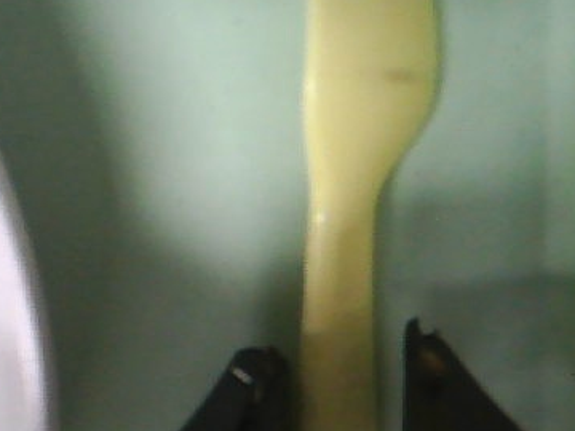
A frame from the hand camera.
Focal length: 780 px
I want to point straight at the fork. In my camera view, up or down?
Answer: up
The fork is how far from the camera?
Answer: approximately 11.8 cm
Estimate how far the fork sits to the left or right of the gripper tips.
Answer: right by 0.3 cm
